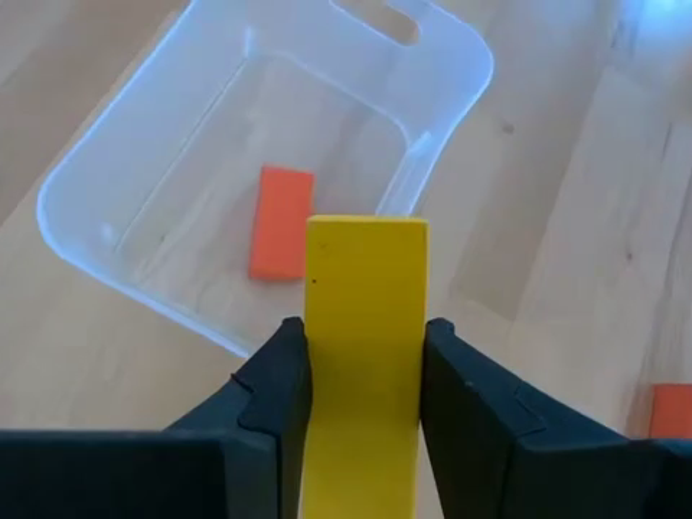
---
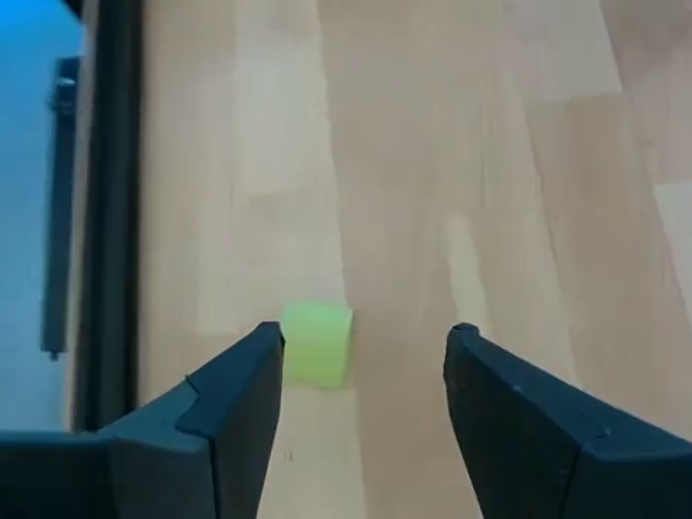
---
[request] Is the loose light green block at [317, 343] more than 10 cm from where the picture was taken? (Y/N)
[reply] Y
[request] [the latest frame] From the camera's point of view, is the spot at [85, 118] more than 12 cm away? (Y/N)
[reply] Y
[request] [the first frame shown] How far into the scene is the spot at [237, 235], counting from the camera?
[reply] Along the camera's viewing axis, the spot at [237, 235] is 26.5 cm out.
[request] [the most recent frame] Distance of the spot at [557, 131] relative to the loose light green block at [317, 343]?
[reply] A string stretched from the loose light green block at [317, 343] to the spot at [557, 131] would measure 15.1 cm.
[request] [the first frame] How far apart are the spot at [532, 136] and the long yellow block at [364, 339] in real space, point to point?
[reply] The real-world distance between the spot at [532, 136] and the long yellow block at [364, 339] is approximately 29.6 cm.
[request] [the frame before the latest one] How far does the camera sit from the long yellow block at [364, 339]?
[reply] The image puts the long yellow block at [364, 339] at a depth of 9.8 cm.
